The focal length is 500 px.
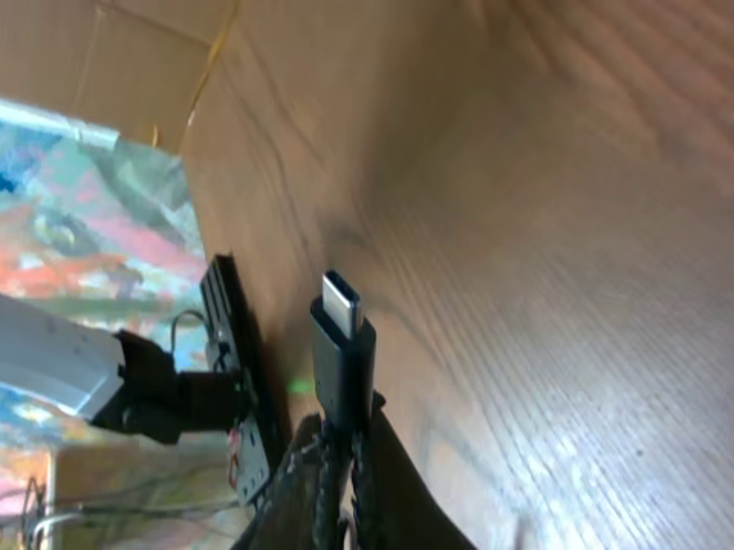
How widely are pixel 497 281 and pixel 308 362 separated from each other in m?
0.22

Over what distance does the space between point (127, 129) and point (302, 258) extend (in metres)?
0.54

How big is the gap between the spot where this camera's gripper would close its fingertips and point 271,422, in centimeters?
41.5

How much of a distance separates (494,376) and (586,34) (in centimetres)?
21.0

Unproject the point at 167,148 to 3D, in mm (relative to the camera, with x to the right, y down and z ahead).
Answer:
(-371, -234, 893)

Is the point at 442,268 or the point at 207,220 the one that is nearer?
the point at 442,268

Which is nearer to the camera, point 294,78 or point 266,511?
point 266,511

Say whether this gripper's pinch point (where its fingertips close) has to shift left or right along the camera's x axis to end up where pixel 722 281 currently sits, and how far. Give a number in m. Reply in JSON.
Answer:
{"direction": "right", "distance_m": 0.164}

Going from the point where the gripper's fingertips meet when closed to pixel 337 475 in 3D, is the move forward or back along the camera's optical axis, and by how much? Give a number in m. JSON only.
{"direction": "back", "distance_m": 0.019}

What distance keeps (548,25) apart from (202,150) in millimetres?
604

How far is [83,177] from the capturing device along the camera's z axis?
0.88 m

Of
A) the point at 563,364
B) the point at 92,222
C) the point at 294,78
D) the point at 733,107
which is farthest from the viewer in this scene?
the point at 92,222

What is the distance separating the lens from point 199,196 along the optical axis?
30.02 inches

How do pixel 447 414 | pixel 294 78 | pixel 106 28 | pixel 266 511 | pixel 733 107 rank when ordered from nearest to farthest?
pixel 266 511 < pixel 733 107 < pixel 447 414 < pixel 294 78 < pixel 106 28

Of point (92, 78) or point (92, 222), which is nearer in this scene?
point (92, 78)

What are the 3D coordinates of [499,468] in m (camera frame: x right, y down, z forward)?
(0.078, 0.115, 0.301)

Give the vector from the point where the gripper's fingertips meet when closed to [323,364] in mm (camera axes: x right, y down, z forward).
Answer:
(0, -19, -9)

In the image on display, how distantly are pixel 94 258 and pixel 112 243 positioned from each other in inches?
2.26

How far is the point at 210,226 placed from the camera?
0.71 meters

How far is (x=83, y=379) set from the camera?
0.38 metres

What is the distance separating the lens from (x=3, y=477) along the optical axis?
4.436 feet

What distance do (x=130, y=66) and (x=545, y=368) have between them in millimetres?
779

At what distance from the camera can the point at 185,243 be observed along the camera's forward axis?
107.8cm

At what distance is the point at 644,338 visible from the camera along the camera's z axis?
0.25 metres

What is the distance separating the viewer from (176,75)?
0.80 metres

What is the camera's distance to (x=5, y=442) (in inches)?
48.97

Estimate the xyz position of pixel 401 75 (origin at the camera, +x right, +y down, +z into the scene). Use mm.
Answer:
(28, -169, 422)
